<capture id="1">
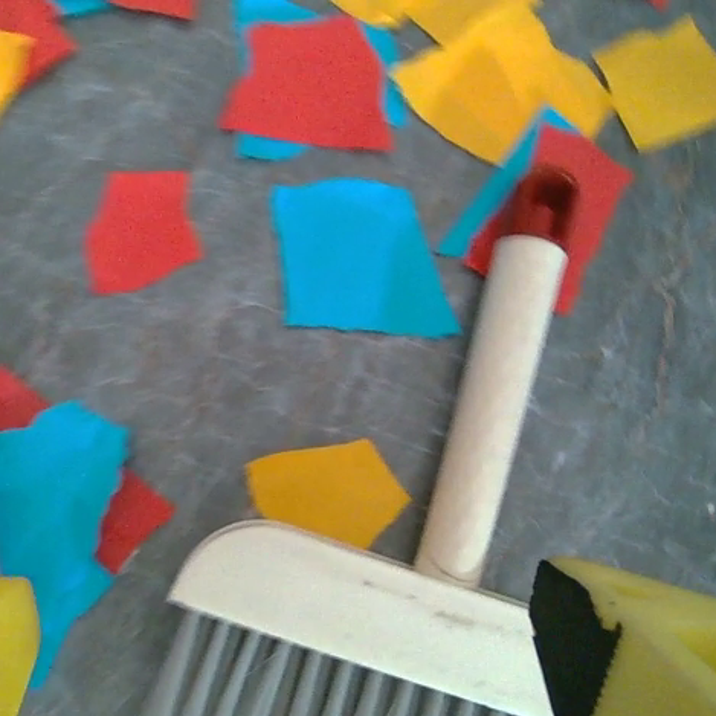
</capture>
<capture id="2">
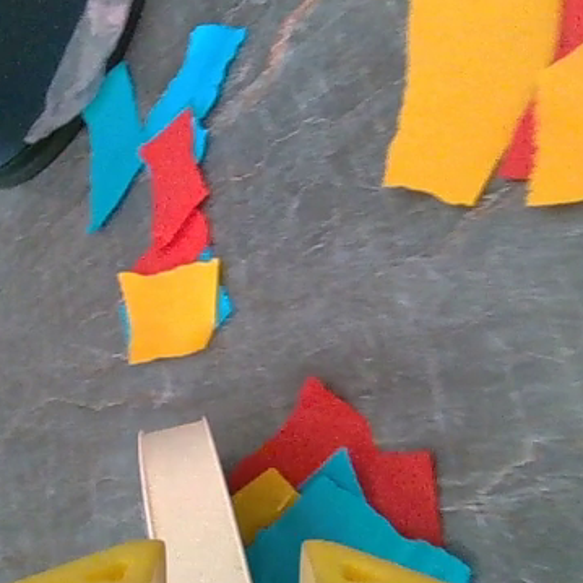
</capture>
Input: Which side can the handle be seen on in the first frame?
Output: Right.
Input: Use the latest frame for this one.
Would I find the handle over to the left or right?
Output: Left.
